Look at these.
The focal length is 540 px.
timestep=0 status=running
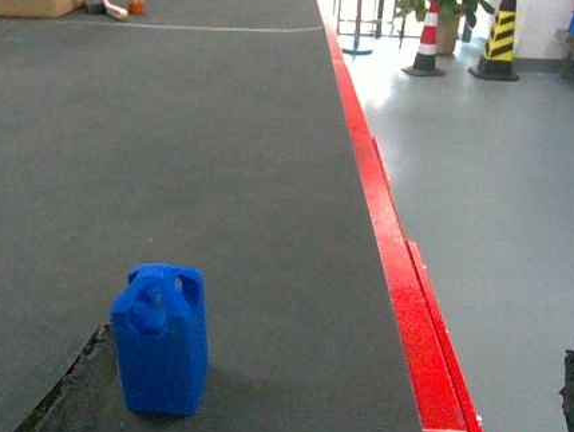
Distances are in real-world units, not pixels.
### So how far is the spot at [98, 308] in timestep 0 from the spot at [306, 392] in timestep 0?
18.2 cm

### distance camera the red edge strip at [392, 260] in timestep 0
50.6 cm

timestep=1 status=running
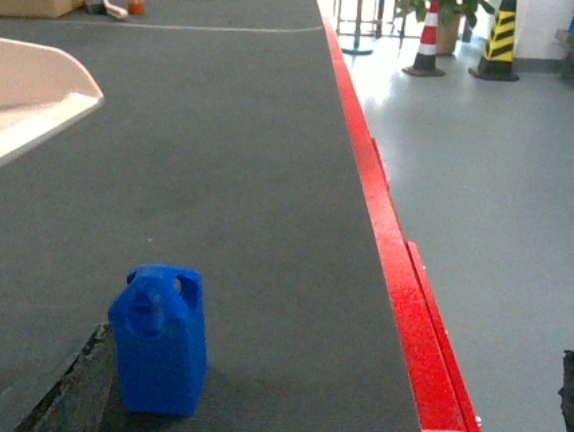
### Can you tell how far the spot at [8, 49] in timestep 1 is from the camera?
31.6 cm

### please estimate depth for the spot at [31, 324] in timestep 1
40.7 cm

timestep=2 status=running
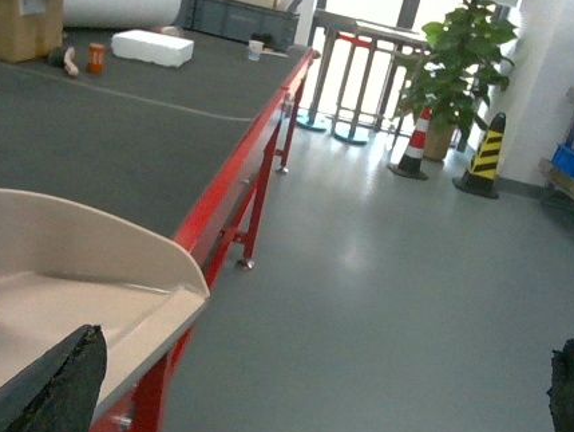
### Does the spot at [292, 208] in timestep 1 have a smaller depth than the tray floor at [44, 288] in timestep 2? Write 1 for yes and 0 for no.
0

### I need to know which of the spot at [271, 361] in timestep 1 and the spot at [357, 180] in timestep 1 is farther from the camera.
the spot at [357, 180] in timestep 1

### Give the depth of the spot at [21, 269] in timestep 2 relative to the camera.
35.0 cm

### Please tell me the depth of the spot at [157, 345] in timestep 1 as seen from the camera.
30.5 cm

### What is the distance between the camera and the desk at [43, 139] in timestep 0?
73.1 cm

